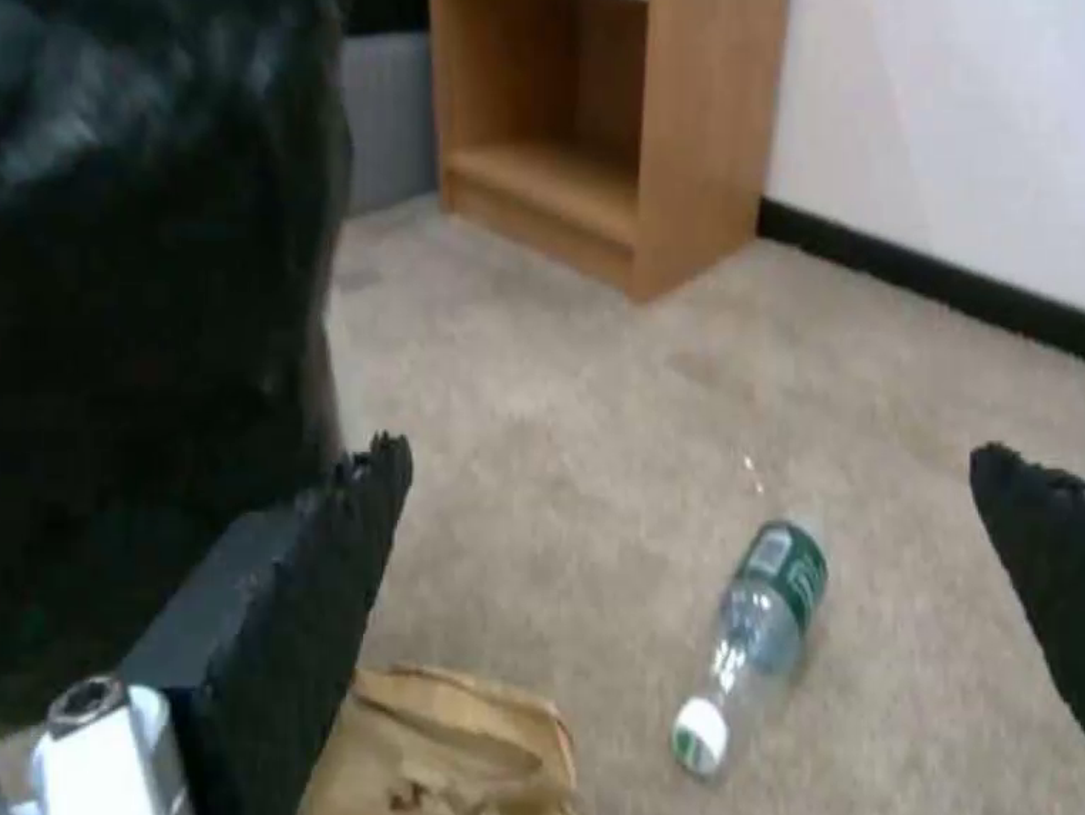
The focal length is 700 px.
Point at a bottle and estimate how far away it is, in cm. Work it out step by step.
Position in the image: (755, 634)
Opposite edges: (714, 637), (795, 669)
Size in the image = sqrt((795 - 714)**2 + (669 - 637)**2) = 87 px
True size ~ 5.8 cm
Distance from the camera = focal length * true size / size in the image = 700 * 5.8 / 87 = 46.7 cm
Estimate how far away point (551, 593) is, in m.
0.532
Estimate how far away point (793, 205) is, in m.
1.078
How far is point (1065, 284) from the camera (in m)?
0.883
